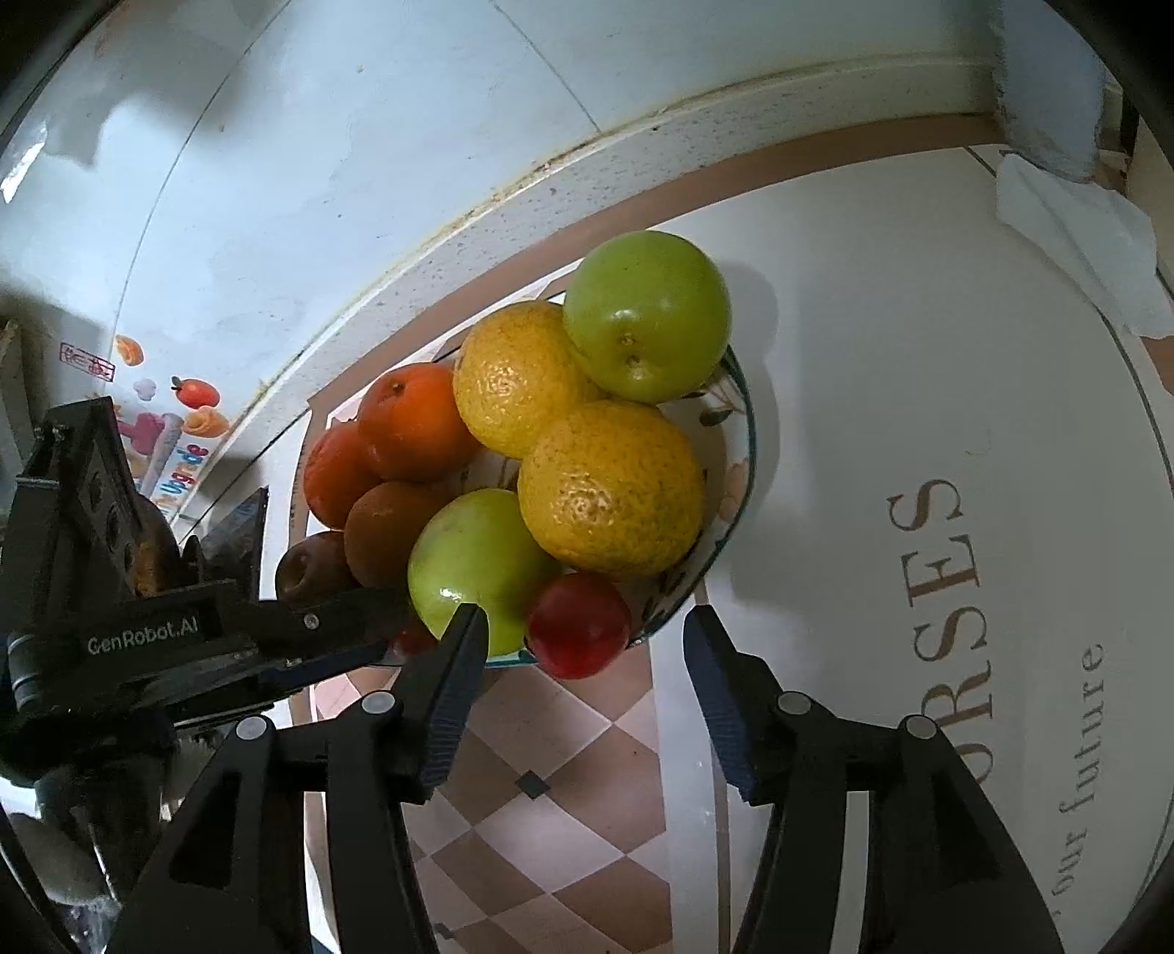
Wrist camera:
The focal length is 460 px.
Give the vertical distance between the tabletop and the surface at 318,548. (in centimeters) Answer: 5.8
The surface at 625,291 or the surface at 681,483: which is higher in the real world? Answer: surface at 625,291
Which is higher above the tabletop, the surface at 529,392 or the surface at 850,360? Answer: surface at 529,392
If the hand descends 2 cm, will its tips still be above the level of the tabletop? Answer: yes
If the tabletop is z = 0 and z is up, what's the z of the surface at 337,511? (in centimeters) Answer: 4.5
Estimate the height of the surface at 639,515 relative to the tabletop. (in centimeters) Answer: 5.5
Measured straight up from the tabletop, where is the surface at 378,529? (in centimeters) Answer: 5.5
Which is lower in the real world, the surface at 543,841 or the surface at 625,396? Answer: surface at 543,841
